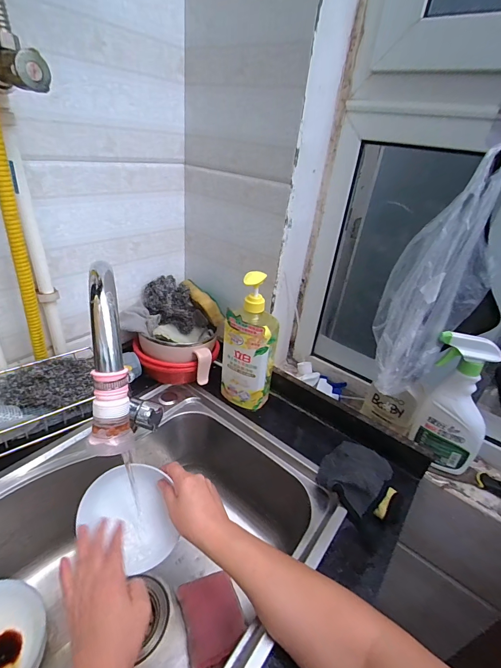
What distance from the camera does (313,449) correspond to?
570 millimetres

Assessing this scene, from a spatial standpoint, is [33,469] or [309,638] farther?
[33,469]

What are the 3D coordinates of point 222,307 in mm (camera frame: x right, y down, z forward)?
(-62, -59, 720)

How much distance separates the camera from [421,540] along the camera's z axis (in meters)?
0.622

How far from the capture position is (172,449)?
644 mm

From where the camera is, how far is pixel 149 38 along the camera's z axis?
1.655 ft

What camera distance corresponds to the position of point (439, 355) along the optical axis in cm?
50.5

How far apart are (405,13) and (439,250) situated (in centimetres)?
31.5

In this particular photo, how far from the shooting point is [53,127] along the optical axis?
0.456m

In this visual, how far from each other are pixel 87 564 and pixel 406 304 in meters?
0.543

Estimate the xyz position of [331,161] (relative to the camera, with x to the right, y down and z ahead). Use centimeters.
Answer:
(14.2, -30.2, 57.0)

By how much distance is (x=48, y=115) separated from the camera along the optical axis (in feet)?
1.459

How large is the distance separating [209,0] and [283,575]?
78.5cm

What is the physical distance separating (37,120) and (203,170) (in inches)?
10.66

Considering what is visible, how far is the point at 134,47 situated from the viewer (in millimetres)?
495

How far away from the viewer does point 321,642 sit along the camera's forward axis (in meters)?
0.317

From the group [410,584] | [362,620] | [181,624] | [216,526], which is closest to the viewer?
[362,620]

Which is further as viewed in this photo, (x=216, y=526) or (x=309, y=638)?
(x=216, y=526)

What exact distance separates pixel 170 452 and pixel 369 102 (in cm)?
70.1

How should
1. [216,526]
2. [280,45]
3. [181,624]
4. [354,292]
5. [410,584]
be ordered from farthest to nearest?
[354,292] > [410,584] > [181,624] > [280,45] > [216,526]

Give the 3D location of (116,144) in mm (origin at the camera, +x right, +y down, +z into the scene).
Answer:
(-218, -308, 531)

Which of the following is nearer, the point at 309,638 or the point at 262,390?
the point at 309,638

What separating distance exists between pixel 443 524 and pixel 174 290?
0.668 meters
